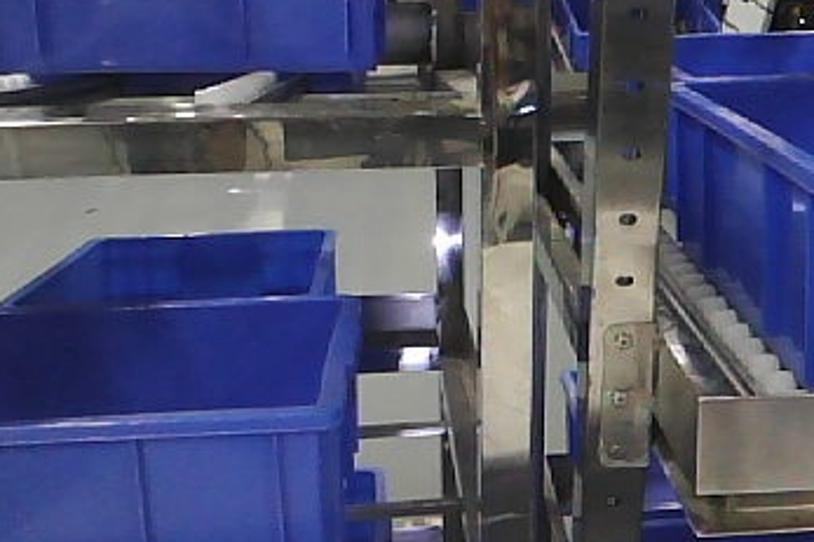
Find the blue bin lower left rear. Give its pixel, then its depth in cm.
(219, 266), 158.4 cm
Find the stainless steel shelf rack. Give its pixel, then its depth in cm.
(592, 435), 90.2 cm
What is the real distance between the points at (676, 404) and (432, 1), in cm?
74.9
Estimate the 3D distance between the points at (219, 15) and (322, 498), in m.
0.51
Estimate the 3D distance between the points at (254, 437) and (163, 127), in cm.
23.3
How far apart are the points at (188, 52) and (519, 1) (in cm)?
51.6
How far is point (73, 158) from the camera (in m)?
0.75
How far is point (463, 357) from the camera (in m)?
1.60
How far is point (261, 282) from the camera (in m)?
1.58
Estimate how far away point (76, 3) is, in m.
1.11
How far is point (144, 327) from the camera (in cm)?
115.2
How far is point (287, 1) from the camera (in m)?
1.13
